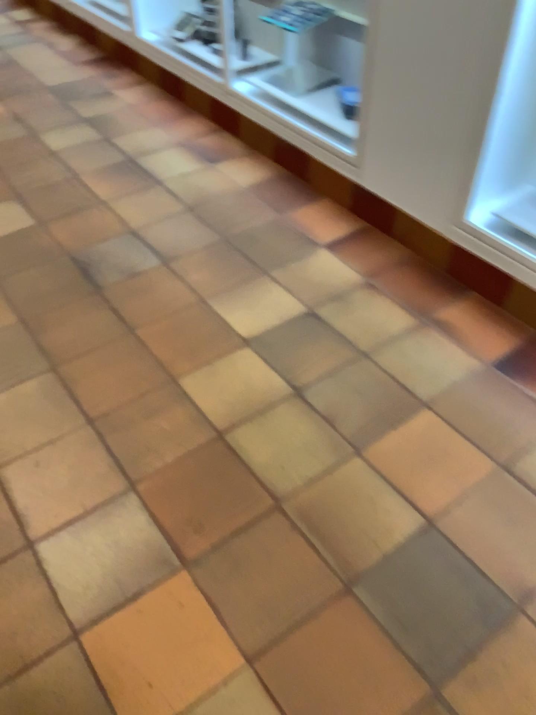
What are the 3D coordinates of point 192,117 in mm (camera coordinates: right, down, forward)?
(-365, -1143, 2953)

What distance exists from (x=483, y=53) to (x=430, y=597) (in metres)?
1.38

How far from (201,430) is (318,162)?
51.3 inches

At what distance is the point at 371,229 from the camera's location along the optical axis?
223 centimetres

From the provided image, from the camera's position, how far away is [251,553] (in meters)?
1.33

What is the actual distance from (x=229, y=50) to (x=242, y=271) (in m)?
1.48

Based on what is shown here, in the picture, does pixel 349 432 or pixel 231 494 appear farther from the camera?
pixel 349 432

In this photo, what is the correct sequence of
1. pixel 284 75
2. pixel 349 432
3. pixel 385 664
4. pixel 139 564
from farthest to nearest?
1. pixel 284 75
2. pixel 349 432
3. pixel 139 564
4. pixel 385 664

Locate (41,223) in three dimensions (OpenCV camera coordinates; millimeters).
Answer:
(-856, -481, 2287)

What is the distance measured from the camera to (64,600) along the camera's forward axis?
4.12 ft

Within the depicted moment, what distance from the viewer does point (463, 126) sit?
1.75 metres

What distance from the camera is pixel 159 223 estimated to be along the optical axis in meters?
2.27

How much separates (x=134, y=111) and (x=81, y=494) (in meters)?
2.20

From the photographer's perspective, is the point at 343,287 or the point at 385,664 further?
the point at 343,287

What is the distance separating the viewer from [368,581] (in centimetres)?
128

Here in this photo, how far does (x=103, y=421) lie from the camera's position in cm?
160

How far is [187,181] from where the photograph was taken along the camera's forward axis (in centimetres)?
250

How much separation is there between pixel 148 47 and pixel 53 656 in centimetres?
297

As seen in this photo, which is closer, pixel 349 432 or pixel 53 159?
pixel 349 432

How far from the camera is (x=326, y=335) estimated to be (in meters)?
1.83

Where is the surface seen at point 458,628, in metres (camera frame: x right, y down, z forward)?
(0.39, 0.56, 1.21)

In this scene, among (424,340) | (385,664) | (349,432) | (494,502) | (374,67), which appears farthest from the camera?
(374,67)

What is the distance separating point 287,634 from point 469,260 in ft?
4.19
